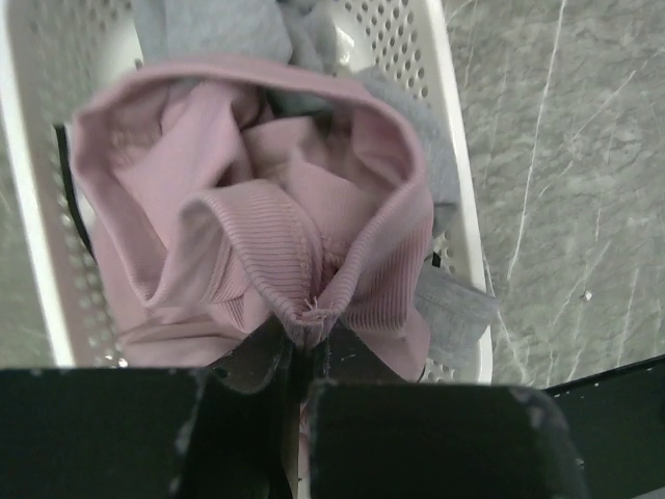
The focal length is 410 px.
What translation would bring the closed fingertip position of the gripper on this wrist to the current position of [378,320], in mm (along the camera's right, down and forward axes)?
(23, 8, 1)

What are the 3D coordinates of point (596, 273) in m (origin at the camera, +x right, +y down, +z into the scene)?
(0.241, 0.020, 0.365)

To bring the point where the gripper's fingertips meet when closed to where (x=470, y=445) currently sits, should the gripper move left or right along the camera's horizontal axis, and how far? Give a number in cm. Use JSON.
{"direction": "right", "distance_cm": 1.6}

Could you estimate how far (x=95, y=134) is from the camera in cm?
16.9

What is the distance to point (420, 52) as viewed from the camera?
256 millimetres

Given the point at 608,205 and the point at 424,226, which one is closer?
the point at 424,226

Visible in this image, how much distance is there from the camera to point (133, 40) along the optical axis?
0.925 feet

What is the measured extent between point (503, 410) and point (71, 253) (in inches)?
9.53

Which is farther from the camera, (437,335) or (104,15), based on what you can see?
(104,15)

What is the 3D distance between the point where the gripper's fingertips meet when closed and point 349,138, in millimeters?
71

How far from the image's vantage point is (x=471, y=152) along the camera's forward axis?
339 mm

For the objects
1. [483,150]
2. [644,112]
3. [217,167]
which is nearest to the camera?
[217,167]

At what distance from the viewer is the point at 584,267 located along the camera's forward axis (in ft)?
1.191

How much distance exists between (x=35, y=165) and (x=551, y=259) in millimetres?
379

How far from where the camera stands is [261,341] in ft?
0.311

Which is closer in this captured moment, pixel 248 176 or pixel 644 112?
pixel 248 176

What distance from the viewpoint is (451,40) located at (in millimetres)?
333

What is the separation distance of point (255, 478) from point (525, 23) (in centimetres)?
40.7

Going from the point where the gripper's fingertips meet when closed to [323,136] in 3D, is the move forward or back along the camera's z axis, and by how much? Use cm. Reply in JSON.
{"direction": "forward", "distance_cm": 2.6}

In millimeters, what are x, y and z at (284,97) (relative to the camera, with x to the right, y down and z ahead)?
(-20, -65, 171)

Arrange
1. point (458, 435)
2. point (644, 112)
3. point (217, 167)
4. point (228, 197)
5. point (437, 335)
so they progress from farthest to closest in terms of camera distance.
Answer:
point (644, 112)
point (437, 335)
point (217, 167)
point (228, 197)
point (458, 435)

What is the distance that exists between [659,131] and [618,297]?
6.26 inches

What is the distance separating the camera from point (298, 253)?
0.121m

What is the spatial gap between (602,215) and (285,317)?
0.370 metres

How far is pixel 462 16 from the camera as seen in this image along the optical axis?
334 mm

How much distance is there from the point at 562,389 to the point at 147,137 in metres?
0.386

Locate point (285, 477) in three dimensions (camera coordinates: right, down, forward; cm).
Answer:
(-0.8, 4.0, 7.2)
